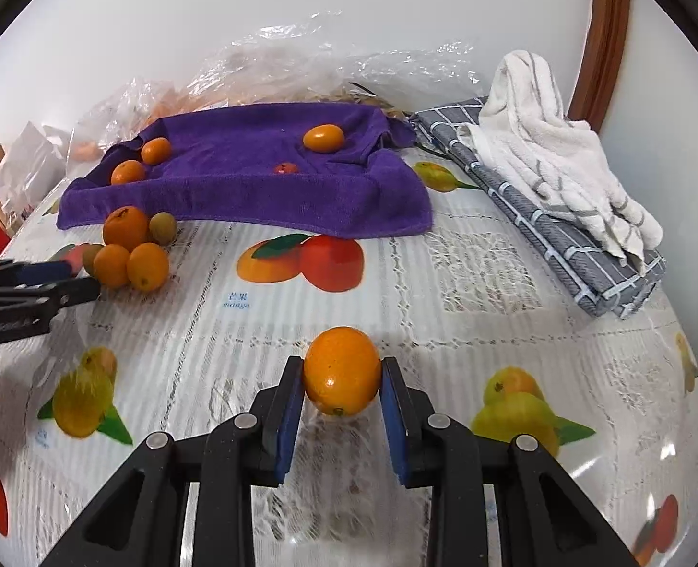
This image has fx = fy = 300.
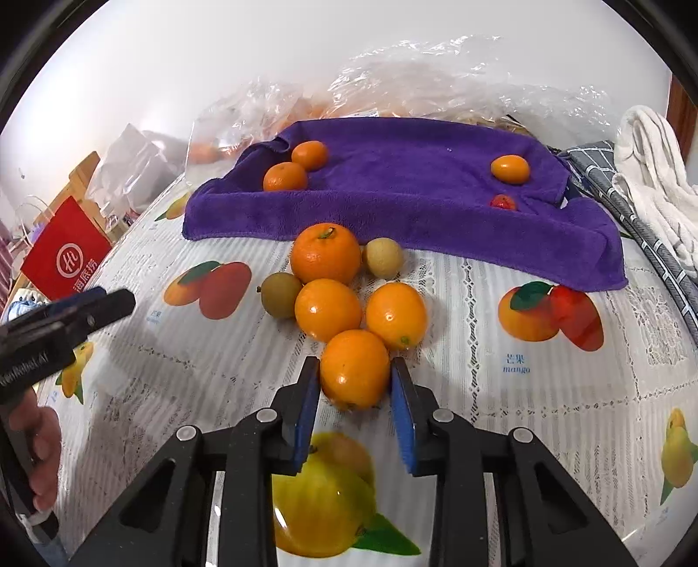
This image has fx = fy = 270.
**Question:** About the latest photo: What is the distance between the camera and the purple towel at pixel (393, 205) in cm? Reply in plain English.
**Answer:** In camera coordinates, the purple towel at pixel (393, 205) has a depth of 16.2cm.

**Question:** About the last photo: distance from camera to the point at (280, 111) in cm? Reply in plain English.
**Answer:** The range from the camera to the point at (280, 111) is 31.1cm.

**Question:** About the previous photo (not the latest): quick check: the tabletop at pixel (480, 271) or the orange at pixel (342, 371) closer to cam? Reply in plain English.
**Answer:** When the tabletop at pixel (480, 271) and the orange at pixel (342, 371) are compared by distance to the camera, the closer is the orange.

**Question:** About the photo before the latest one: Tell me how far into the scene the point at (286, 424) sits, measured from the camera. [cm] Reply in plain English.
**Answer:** Looking through the camera, the point at (286, 424) is about 7.6cm away.

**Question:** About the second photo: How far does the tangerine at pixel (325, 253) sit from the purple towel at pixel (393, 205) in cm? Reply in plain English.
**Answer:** Taking depth into account, the purple towel at pixel (393, 205) and the tangerine at pixel (325, 253) are 5.6cm apart.

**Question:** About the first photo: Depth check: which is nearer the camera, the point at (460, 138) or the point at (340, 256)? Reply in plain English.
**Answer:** Looking at the point at (460, 138) and the point at (340, 256), what sits nearer the lens is the point at (340, 256).

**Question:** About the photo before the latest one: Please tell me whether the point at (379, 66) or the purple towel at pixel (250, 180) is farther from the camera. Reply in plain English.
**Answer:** Measured from the camera, the farther of the point at (379, 66) and the purple towel at pixel (250, 180) is the point at (379, 66).

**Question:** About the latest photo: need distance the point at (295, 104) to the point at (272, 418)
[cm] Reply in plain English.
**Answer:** The distance from the point at (295, 104) to the point at (272, 418) is 40.3cm.

